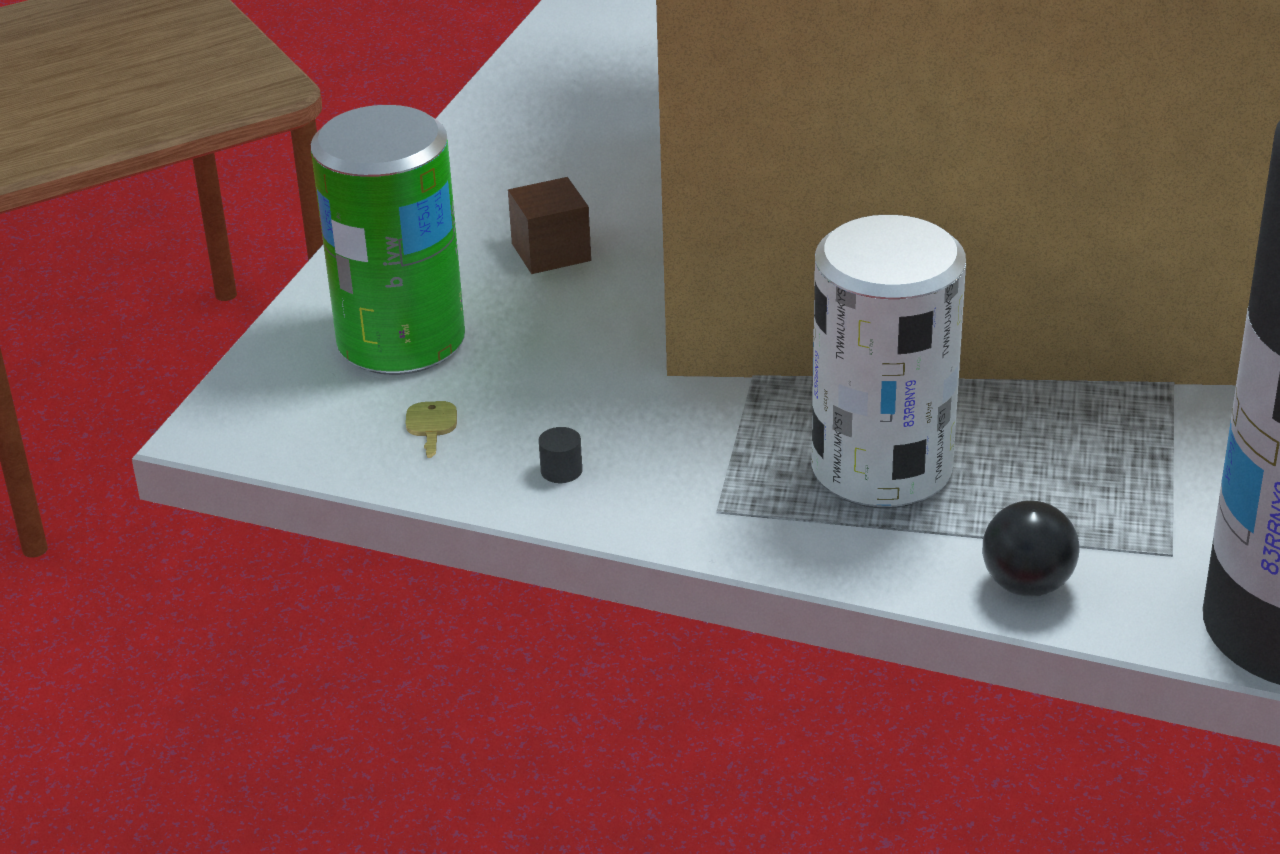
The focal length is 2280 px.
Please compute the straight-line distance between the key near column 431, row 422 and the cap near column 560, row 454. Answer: about 8.2 cm
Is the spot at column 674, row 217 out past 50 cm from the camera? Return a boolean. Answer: true
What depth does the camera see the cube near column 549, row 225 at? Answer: about 120.8 cm
